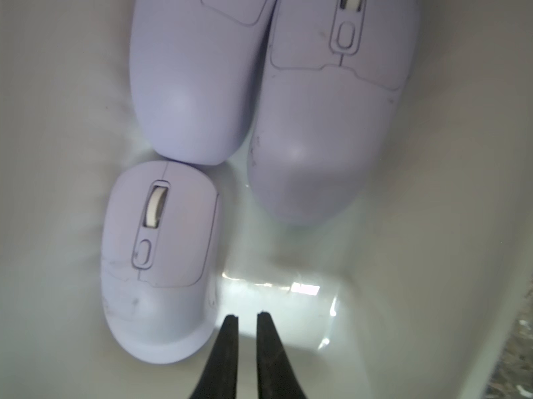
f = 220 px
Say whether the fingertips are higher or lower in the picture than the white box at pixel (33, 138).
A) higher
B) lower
B) lower
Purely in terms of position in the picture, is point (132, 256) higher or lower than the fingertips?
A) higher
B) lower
A) higher
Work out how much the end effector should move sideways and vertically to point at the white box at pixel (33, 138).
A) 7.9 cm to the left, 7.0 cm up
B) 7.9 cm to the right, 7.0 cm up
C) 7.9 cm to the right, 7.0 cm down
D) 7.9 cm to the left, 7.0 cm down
A) 7.9 cm to the left, 7.0 cm up
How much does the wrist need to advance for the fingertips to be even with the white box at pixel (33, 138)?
1.9 cm.
